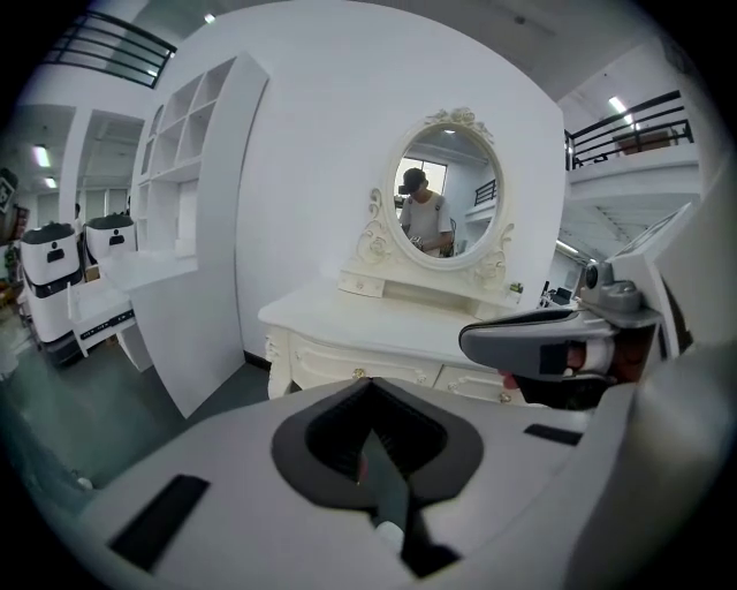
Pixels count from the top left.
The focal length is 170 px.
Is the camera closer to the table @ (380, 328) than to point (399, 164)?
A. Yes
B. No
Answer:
A.
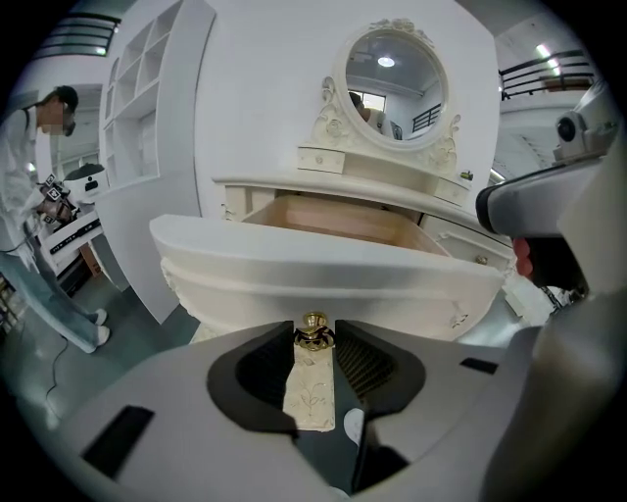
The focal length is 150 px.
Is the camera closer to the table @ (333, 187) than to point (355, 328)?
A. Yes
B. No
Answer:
B.
